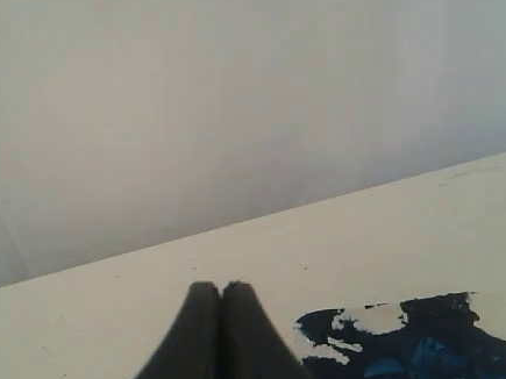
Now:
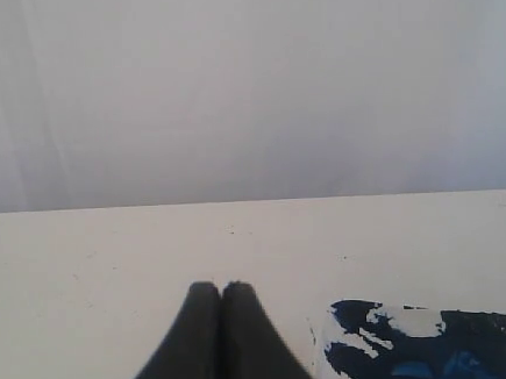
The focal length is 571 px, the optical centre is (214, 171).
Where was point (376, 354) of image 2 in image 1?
[347, 359]
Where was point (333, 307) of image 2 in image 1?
[298, 323]
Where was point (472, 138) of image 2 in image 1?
[402, 128]
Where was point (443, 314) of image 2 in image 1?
[403, 305]
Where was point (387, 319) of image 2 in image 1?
[352, 322]
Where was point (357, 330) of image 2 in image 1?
[325, 340]
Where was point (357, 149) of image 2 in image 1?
[298, 160]
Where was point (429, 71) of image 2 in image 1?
[347, 74]
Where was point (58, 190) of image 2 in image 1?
[15, 262]
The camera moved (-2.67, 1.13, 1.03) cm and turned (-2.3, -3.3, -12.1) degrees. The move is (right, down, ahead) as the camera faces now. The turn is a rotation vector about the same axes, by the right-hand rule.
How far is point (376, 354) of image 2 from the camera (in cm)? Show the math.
In image 1: (347, 359)
Lens distortion: small
With the camera's turn undone = (347, 359) rotated by (2.3, 3.3, 12.1) degrees = (340, 363)
Disparity in x = 340 - 376 = -36 px
Pixels from centre = 340 - 214 = 126 px
Depth = (focal length * move right - pixels from centre * move ahead) / disparity = (571 * (-2.67) - 126 * 1.03) / (-36) = (-1524.57 - 129.78) / (-36) = -1654.35 / (-36) = 46.0 cm
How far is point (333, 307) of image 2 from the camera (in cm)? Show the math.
In image 1: (298, 323)
Lens distortion: small
With the camera's turn undone = (298, 323) rotated by (2.3, 3.3, 12.1) degrees = (299, 318)
Disparity in x = 299 - 333 = -34 px
Pixels from centre = 299 - 214 = 85 px
Depth = (focal length * move right - pixels from centre * move ahead) / disparity = (571 * (-2.67) - 85 * 1.03) / (-34) = (-1524.57 - 87.55) / (-34) = -1612.12 / (-34) = 47.4 cm
